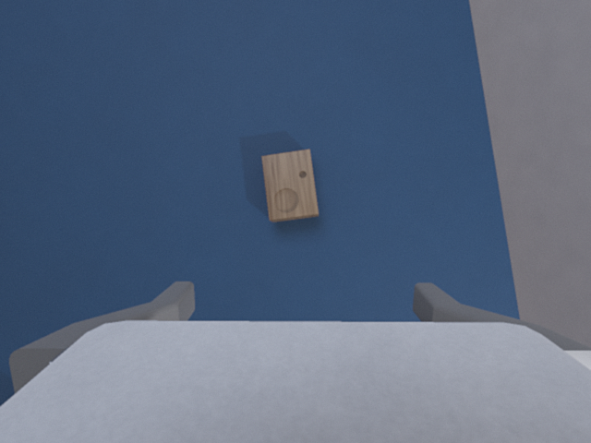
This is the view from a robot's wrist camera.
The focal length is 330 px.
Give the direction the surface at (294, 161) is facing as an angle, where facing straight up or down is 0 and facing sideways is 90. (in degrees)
0 degrees.
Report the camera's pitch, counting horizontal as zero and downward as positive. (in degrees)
84 degrees.
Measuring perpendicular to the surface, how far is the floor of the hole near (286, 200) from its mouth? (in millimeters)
3 millimetres.
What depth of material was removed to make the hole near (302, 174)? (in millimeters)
4 millimetres.
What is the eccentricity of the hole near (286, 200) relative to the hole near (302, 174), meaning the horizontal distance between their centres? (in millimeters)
31 millimetres.
